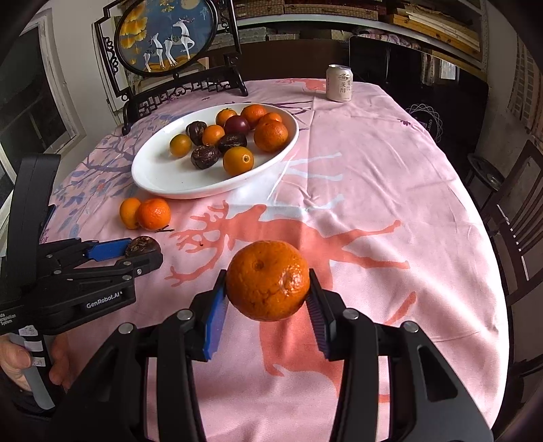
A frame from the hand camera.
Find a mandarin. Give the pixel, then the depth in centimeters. (267, 281), 9.7cm
